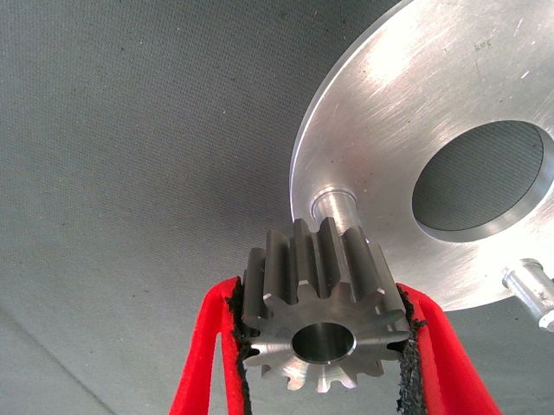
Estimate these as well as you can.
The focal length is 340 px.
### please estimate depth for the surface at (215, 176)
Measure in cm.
The depth is 11.7 cm.

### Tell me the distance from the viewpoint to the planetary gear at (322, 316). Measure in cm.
The depth is 7.6 cm.

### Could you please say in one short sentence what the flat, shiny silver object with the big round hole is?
It is a round metal plate with pins sticking up from it.

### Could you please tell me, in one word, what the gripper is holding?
Gear

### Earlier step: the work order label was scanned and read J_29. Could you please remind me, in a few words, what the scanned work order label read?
It read J_29.

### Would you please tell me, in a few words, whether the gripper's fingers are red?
Yes, they are red.

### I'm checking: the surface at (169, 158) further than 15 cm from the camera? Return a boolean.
false

